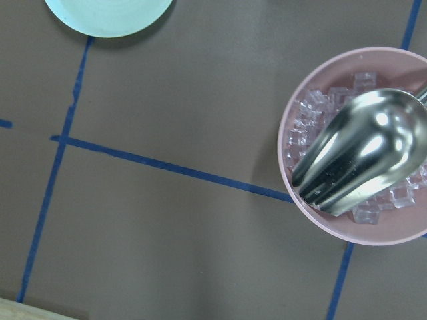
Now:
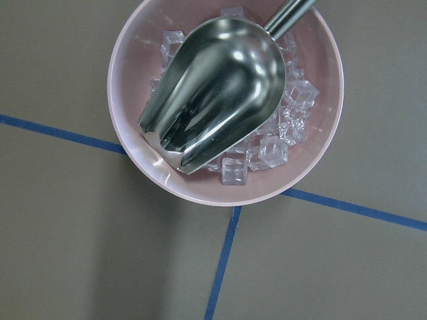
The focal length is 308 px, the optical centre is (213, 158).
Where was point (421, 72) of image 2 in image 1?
out of view
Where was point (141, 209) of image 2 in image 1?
[264, 243]
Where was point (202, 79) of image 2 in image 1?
[349, 141]
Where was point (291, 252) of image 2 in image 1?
[396, 279]
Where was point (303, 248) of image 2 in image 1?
[407, 275]
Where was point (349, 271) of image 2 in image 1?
out of view
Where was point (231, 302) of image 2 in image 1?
out of view
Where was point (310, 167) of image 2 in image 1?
out of view
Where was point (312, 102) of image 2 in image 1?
out of view
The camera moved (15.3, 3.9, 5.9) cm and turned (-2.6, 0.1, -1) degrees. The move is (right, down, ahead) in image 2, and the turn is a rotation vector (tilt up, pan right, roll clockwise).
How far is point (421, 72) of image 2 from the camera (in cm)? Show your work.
Same point in image 1: out of view, so can't triangulate
Depth ≈ 35.3 cm
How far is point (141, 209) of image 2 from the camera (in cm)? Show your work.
Same point in image 1: (264, 243)
Lens distortion: small
Without the rotation = (264, 243) rotated by (2.6, -0.1, 1) degrees = (262, 229)
Disparity in x = 262 − 141 = 121 px
Pixels from centre = 262 − 213 = 49 px
Depth = (focal length × move right − pixels from centre × move ahead) / disparity = (308 × 15.3 − 49 × 5.9) / 121 = (4712.4 − 289.1) / 121 = 4423.3 / 121 = 36.6 cm
